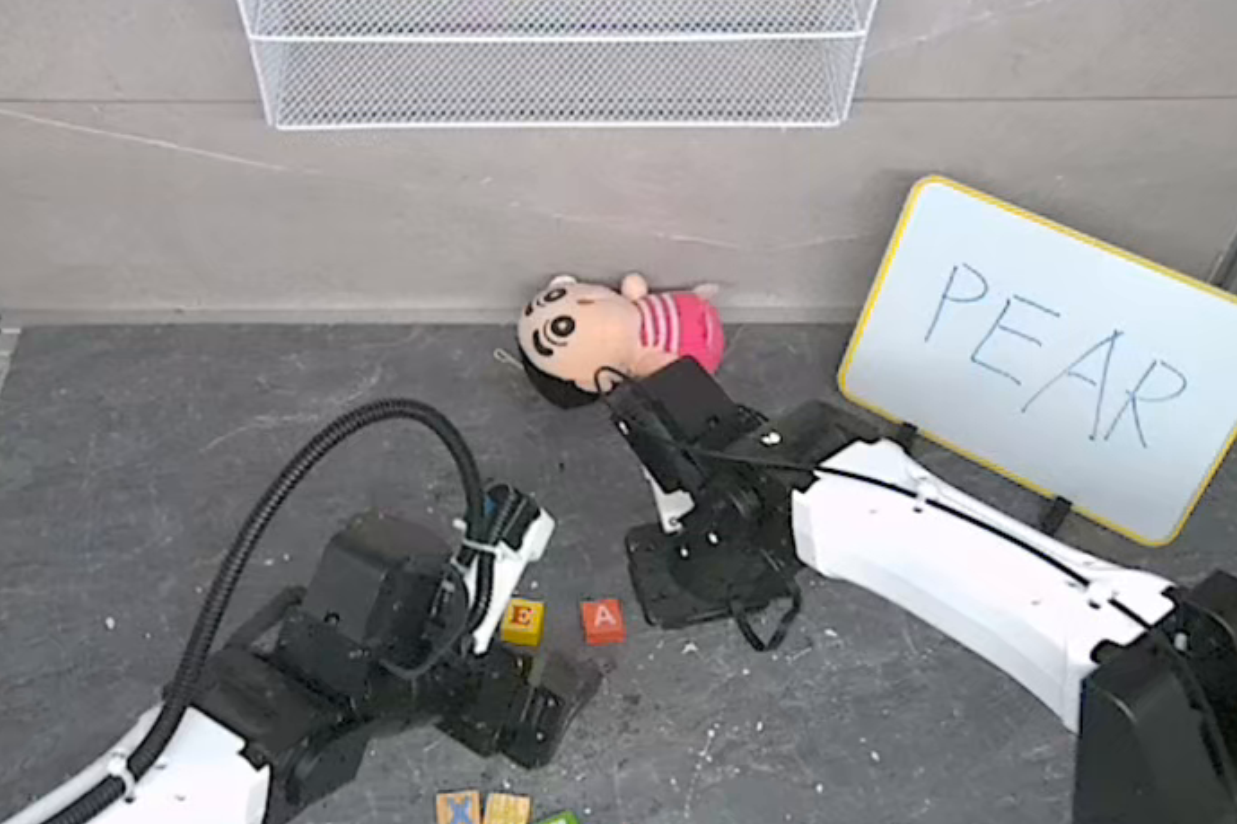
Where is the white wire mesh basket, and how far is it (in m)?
(349, 31), 0.955 m
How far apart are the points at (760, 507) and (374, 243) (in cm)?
63.0
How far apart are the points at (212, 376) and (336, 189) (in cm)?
20.4
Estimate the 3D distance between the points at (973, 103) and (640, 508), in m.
0.44
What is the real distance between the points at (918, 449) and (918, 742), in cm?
28.2
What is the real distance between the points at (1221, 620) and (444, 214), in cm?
79.4
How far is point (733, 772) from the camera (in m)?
0.95
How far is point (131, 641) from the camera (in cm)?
102.0
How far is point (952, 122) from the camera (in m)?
1.09
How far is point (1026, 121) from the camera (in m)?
1.11
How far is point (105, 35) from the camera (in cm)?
103.6
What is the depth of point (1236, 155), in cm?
113.1
